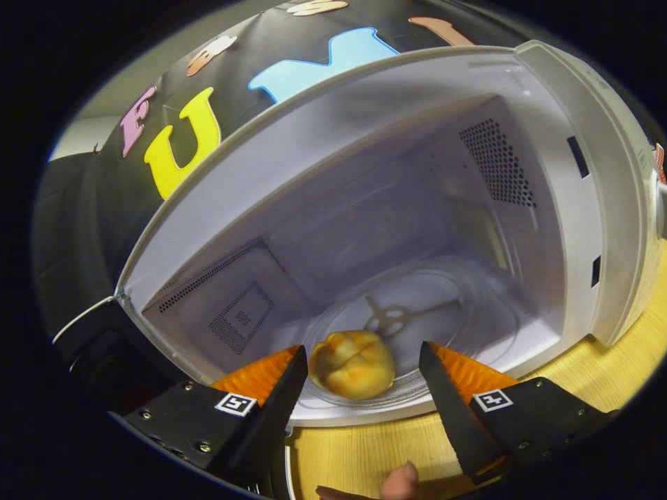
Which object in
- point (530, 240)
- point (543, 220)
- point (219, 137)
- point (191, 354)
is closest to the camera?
point (543, 220)

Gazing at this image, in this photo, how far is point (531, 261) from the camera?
0.371 feet

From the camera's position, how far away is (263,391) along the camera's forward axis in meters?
0.083

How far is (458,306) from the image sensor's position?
18.8 centimetres

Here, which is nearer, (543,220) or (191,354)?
(543,220)

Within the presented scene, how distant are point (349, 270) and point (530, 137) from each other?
293 millimetres

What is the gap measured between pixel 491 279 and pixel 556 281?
0.334ft

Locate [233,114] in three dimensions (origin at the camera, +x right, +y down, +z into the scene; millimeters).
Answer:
(-236, -345, 386)

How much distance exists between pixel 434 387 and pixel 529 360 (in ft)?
0.270

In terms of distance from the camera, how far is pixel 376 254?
0.318 meters

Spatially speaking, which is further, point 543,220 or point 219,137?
point 219,137

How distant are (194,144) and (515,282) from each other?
0.665m

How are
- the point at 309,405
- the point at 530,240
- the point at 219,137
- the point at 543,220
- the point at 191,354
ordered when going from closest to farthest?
1. the point at 543,220
2. the point at 530,240
3. the point at 191,354
4. the point at 309,405
5. the point at 219,137

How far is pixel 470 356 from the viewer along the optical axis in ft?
0.438

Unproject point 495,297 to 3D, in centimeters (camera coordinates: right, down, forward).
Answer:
(14.7, 5.0, 16.7)

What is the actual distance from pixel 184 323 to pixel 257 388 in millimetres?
99

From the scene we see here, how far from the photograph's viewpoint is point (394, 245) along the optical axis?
1.013 feet

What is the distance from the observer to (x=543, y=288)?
4.13 inches

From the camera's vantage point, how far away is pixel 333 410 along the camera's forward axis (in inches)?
5.69

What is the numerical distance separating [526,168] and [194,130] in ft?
2.094

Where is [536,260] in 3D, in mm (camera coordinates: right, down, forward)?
(133, 6, 107)

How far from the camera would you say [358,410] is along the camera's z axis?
13.6 cm

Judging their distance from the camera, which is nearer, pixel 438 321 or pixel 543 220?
pixel 543 220
